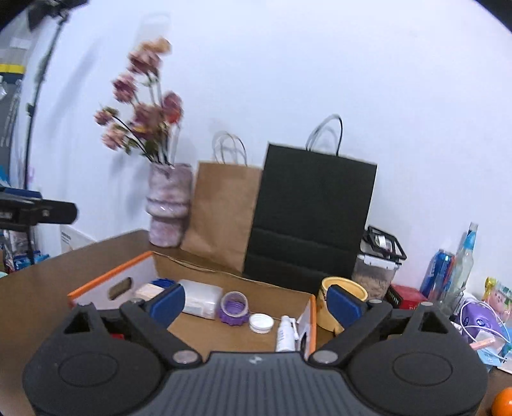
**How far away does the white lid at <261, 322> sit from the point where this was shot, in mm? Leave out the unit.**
383

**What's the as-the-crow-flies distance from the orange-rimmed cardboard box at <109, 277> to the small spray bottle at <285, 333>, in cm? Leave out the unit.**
30.0

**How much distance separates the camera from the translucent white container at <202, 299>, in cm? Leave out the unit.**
38.9

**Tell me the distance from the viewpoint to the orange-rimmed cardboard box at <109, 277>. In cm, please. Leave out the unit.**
33.4

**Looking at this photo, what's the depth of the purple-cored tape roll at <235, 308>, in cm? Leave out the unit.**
39.3

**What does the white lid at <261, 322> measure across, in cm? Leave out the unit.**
4.2

